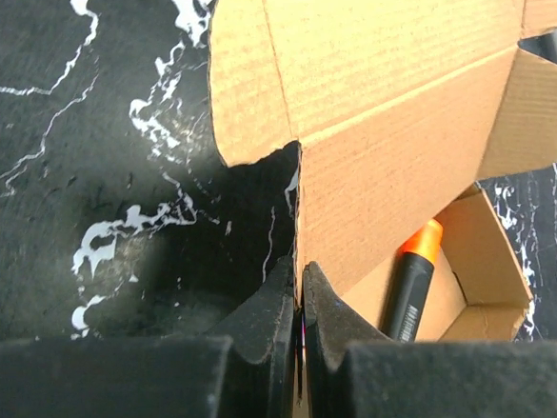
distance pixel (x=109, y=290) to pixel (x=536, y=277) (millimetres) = 374
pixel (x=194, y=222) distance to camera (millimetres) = 225
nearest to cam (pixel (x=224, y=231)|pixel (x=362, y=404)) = pixel (x=362, y=404)
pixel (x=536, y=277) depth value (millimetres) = 376
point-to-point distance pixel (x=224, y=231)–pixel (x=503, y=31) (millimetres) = 174
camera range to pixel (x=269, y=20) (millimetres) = 109
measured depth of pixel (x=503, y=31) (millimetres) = 191
